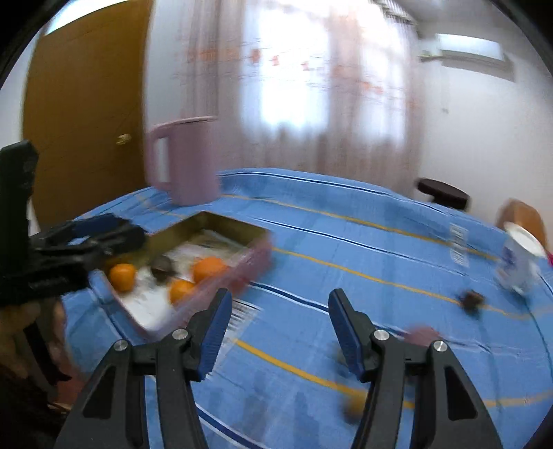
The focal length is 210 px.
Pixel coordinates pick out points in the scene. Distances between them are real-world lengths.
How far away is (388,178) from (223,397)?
218.8 cm

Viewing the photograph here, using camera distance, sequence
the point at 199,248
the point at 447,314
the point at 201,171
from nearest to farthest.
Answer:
the point at 447,314 → the point at 199,248 → the point at 201,171

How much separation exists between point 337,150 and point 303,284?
1.331 meters

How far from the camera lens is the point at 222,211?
0.444 metres

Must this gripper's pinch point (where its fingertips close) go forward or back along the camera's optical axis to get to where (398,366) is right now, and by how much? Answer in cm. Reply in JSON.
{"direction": "back", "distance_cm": 7.2}

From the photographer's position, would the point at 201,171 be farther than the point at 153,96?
No

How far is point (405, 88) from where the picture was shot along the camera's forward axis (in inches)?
56.89

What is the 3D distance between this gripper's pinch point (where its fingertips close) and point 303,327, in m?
0.091

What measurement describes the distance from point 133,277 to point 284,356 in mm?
207

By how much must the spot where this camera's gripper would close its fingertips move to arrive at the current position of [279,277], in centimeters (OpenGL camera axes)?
(-0.1, -1.4, -13.8)

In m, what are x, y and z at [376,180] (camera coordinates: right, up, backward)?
(0.913, 0.537, -1.792)

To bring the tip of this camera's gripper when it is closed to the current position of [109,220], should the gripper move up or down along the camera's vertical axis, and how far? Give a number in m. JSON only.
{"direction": "up", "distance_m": 0.056}

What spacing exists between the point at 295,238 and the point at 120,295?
0.282 m

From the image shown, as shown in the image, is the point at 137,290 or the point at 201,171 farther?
the point at 201,171

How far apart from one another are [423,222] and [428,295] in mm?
185

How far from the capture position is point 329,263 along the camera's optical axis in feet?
0.952

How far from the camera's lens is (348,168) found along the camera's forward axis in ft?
4.931

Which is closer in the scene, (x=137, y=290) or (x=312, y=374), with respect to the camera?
(x=312, y=374)

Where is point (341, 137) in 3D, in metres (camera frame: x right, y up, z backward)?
(0.440, 0.701, -1.323)

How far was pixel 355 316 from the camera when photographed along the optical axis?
95 millimetres

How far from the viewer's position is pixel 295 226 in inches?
15.30

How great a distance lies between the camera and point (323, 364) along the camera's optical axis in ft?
0.530

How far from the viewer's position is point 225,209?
1.493 feet

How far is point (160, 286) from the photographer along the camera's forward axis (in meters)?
0.240

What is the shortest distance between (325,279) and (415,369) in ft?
0.668

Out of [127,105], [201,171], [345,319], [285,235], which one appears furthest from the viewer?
[127,105]

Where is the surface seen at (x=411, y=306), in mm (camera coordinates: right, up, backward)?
(161, -84, -212)
